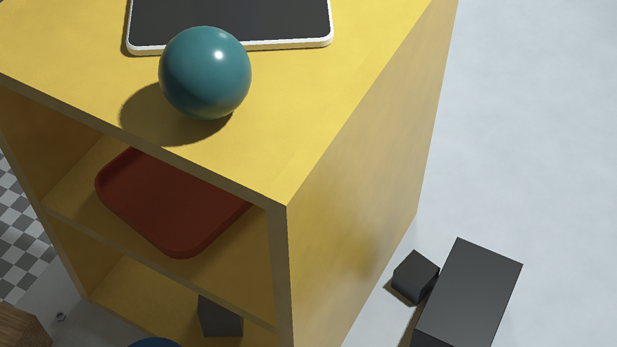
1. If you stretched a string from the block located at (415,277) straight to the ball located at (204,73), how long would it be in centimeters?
Just about 42.3 centimetres.
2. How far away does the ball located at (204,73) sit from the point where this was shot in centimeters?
About 41.8 centimetres.
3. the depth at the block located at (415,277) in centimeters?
Estimated at 76.7 centimetres.
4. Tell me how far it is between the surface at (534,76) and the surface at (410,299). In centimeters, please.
approx 39.0 centimetres
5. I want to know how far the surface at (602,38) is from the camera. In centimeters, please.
The depth is 103.7 centimetres.
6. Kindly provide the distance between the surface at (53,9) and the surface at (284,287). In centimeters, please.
I get 25.8 centimetres.
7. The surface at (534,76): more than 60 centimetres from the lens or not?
Yes
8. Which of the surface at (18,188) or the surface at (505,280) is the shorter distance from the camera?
The surface at (505,280) is closer.
